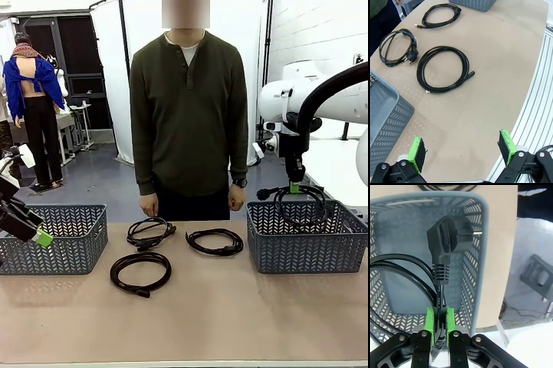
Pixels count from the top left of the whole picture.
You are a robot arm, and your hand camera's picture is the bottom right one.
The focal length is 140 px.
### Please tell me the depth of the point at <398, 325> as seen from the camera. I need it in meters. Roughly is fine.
Approximately 0.36 m.

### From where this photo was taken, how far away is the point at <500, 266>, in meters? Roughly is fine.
That's 0.36 m.

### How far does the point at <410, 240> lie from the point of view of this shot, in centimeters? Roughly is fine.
Roughly 31 cm.

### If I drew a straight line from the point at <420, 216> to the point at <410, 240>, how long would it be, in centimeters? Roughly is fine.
Straight line: 7 cm.

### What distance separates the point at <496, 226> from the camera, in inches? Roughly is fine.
I'd estimate 12 in.

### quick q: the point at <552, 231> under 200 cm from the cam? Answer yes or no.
yes

